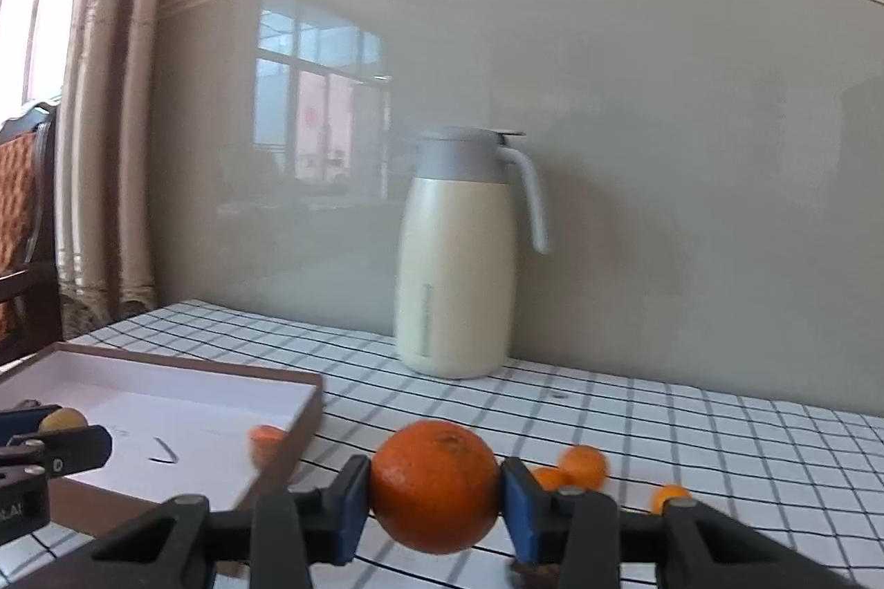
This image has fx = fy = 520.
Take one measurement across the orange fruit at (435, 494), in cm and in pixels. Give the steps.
Real size ≈ 3.6 cm
Edge pixels: (435, 420), (435, 553)
Apparent size = 553 − 420 = 133 px
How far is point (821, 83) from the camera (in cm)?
43.0
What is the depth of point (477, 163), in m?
0.517
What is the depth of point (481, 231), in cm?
53.4
